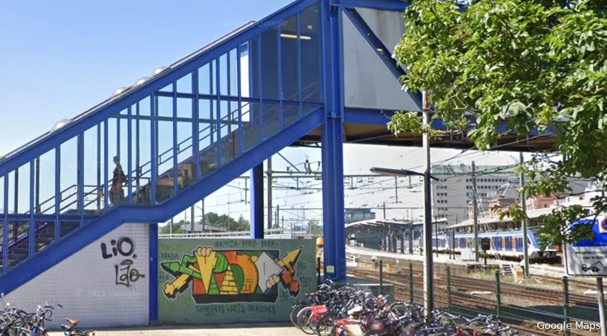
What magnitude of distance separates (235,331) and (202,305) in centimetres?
177

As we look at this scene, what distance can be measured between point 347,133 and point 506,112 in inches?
695

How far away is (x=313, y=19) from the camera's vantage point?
22156mm

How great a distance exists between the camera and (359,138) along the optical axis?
86.7 feet

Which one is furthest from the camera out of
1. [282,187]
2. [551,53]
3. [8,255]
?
[282,187]

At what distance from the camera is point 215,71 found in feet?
67.0

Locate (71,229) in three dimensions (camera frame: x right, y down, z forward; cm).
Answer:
(-621, 165, 1814)

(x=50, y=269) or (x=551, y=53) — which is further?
(x=50, y=269)

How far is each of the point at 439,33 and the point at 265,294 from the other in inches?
464

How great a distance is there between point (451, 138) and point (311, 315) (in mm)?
9963

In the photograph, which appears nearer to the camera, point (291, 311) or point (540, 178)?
point (540, 178)

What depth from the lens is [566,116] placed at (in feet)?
24.7

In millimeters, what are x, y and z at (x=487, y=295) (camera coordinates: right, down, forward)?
(7221, 4993, 26609)

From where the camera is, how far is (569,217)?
355 inches

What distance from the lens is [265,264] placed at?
19.9 meters

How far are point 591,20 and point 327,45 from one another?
15.2 m

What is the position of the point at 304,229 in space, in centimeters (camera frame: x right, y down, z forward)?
(10, 712, 7888)

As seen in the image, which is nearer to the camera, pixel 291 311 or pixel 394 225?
pixel 291 311

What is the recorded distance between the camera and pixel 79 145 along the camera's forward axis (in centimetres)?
1839

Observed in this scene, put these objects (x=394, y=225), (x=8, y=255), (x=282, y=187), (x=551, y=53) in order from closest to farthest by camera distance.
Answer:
(x=551, y=53), (x=8, y=255), (x=282, y=187), (x=394, y=225)

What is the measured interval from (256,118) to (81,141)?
208 inches

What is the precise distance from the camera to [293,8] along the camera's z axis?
21578 millimetres

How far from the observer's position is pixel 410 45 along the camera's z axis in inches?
412
